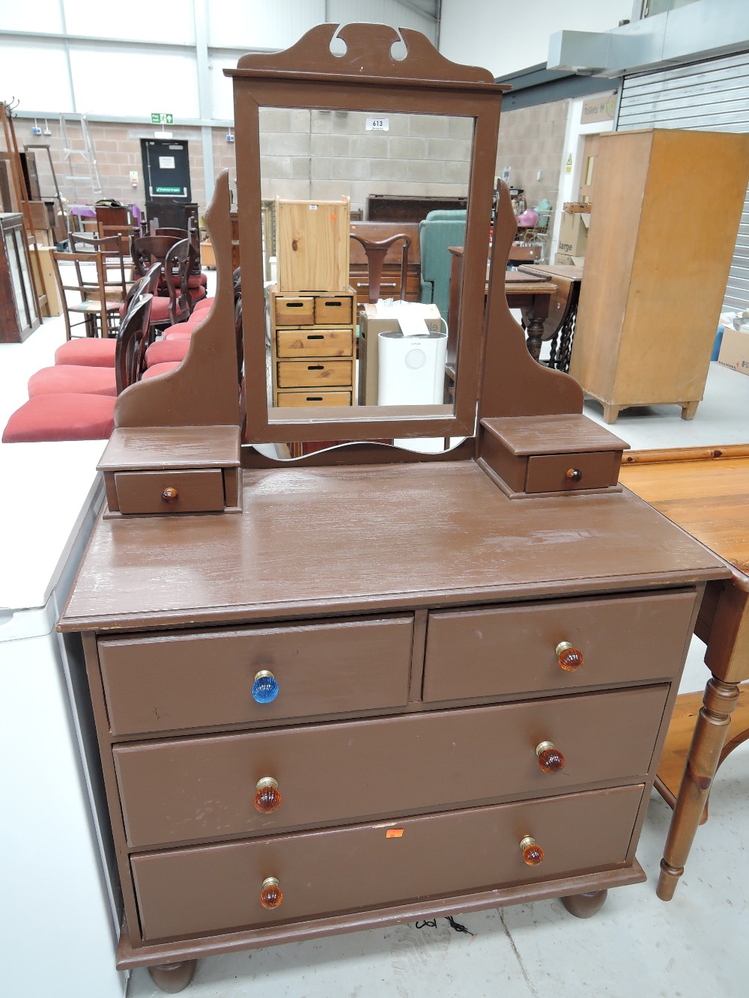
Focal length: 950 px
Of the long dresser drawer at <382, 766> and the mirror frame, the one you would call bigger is the long dresser drawer.
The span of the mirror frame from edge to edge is 0.44 meters.
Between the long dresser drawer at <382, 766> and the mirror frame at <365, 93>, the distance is 1.13 meters.
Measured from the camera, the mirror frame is 1.61 meters away.
